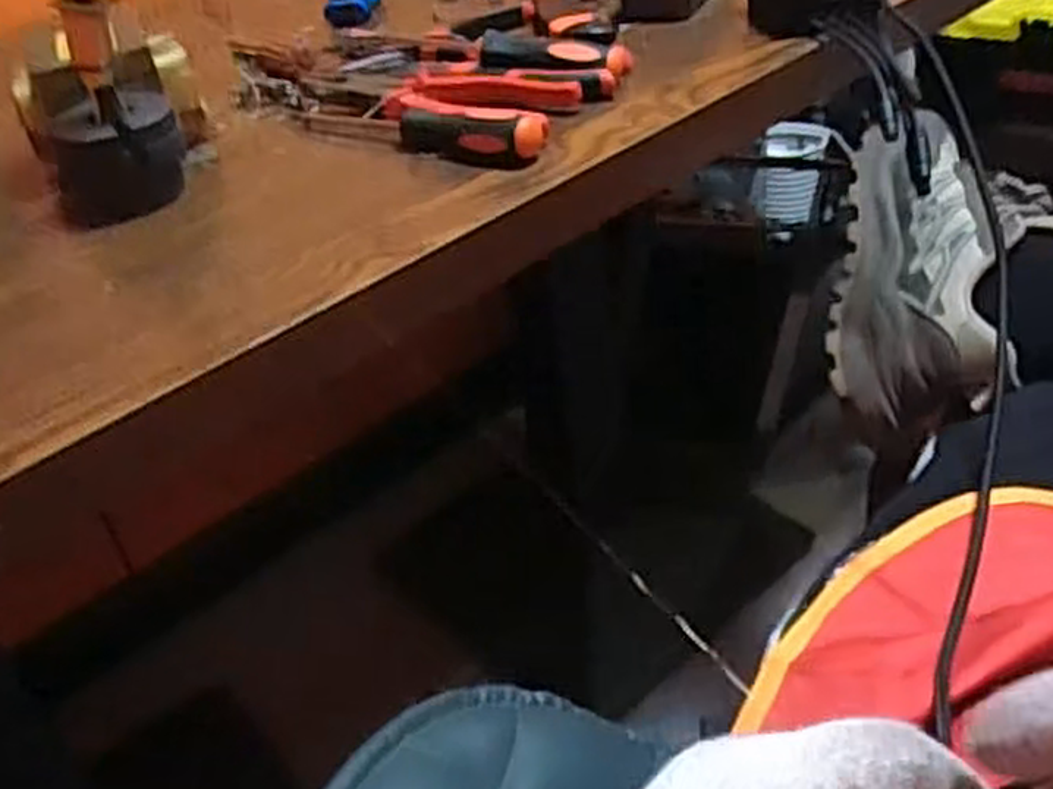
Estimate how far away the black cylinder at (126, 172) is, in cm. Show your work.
Endpoints: (55, 178), (185, 148)
Physical span ≈ 7.6 cm
Apparent span = sqrt((185 - 55)^2 + (178 - 148)^2) = 133 px
Focal length ≈ 1050 px
Distance from the camera = focal length * physical span / apparent span = 1050 * 7.6 / 133 = 60.0 cm
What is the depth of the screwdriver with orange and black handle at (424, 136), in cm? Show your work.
Endpoints: (305, 128), (547, 137)
Physical span ≈ 14.1 cm
Apparent span = sqrt((547 - 305)^2 + (137 - 128)^2) = 242 px
Distance from the camera = focal length * physical span / apparent span = 1050 * 14.1 / 242 = 61.2 cm
